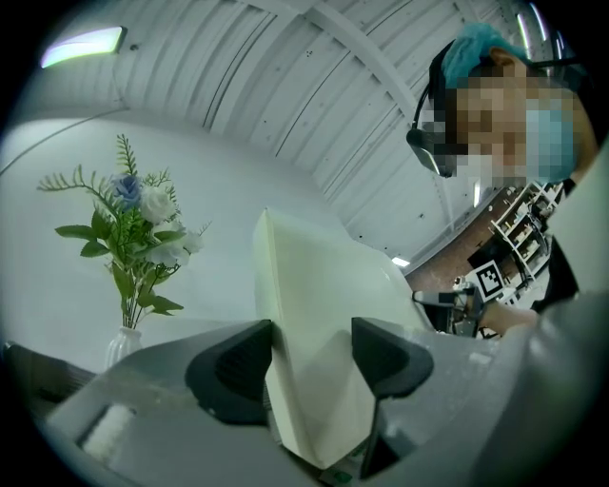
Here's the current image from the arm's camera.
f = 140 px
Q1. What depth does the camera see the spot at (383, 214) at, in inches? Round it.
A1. In this image, the depth of the spot at (383, 214) is roughly 91 inches.

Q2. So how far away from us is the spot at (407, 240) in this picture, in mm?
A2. In this image, the depth of the spot at (407, 240) is roughly 3243 millimetres.

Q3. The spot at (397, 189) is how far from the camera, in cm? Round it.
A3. The spot at (397, 189) has a depth from the camera of 195 centimetres.

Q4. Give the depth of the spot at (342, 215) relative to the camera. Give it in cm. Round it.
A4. Measured from the camera, the spot at (342, 215) is 211 centimetres away.

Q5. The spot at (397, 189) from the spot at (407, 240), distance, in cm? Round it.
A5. Going straight from the spot at (397, 189) to the spot at (407, 240) covers 187 centimetres.

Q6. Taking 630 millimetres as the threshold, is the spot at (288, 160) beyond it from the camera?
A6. Yes

